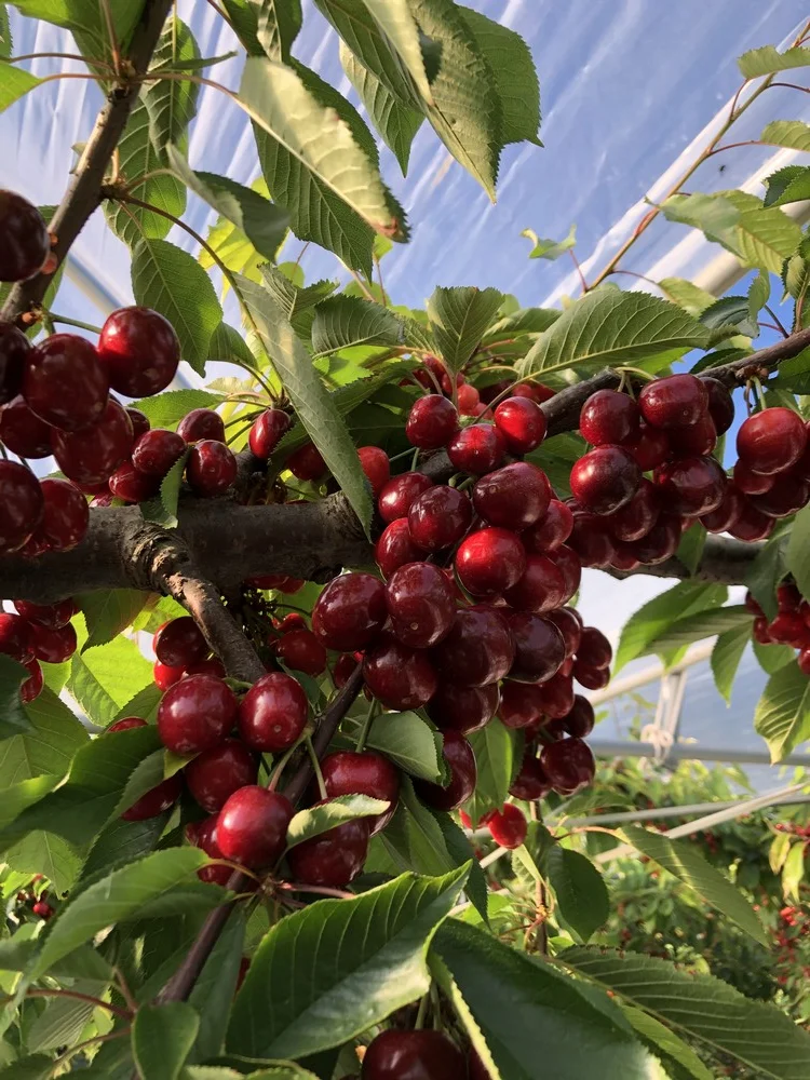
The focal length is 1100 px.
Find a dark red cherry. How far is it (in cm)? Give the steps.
Pixel: (65, 382)
Edge pixels: (51, 335), (80, 430)
Size in pixels = sqrt((80 - 51)^2 + (430 - 335)^2) = 99 px
Actual size ≈ 2.4 cm
Depth = focal length * actual size / size in pixels = 1100 * 2.4 / 99 = 26.7 cm
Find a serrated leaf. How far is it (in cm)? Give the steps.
Pixel: (697, 877)
Edge pixels: (628, 825), (768, 937)
Size in pixels = sqrt((768 - 628)^2 + (937 - 825)^2) = 179 px
Actual size ≈ 7.6 cm
Depth = focal length * actual size / size in pixels = 1100 * 7.6 / 179 = 46.7 cm
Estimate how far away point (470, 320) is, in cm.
36.9
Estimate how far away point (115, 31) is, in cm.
27.2
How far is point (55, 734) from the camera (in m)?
0.372
